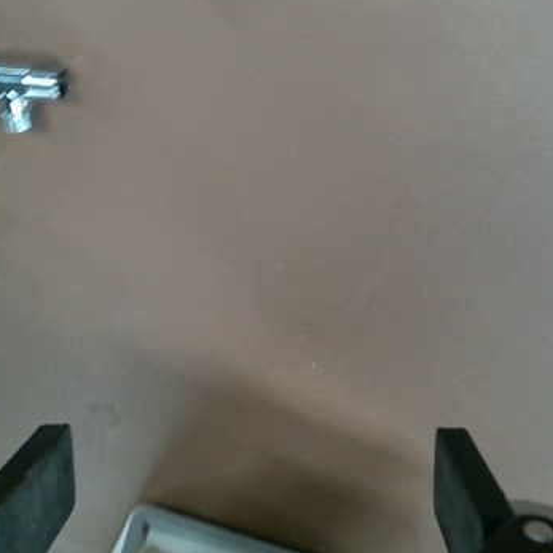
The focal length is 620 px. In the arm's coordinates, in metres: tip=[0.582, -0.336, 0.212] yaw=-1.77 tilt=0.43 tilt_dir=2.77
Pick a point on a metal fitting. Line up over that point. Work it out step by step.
Metal fitting: pixel (19, 85)
Where the gripper would land: (300, 151)
Error right in the picture: about -0.148 m
Error up in the picture: about 0.042 m
Picture right, in the arm's axes = (cos(yaw), sin(yaw)) = (cos(-1.77), sin(-1.77)) = (-0.198, -0.980)
Picture up, in the arm's axes = (-sin(yaw), cos(yaw)) = (0.980, -0.198)
Move = error right * picture right + error up * picture up = -0.148 * (-0.198, -0.980) + 0.042 * (0.980, -0.198) = (0.070, 0.137) m
New position = tip + move = (0.582, -0.336) + (0.070, 0.137) = (0.652, -0.199) m
Distance to move = sqrt(0.070^2 + 0.137^2) = 0.154 m
Already lined up (within 0.02 m)? 0.154 >= 0.02, so no
